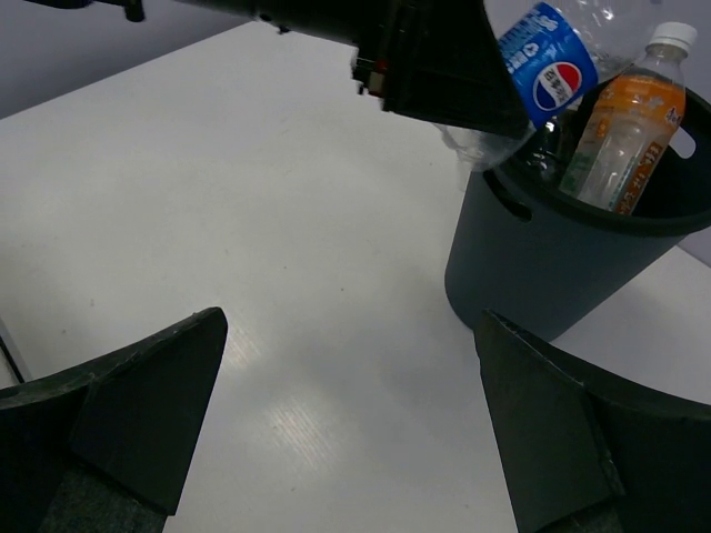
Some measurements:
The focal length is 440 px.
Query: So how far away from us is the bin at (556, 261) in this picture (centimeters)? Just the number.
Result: 33.5
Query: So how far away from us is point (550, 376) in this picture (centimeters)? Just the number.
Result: 8.8
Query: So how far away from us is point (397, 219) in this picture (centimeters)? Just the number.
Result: 58.2
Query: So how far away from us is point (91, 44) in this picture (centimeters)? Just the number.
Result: 71.3
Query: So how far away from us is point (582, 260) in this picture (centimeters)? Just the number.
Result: 32.7
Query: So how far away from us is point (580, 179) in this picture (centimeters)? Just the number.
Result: 35.9
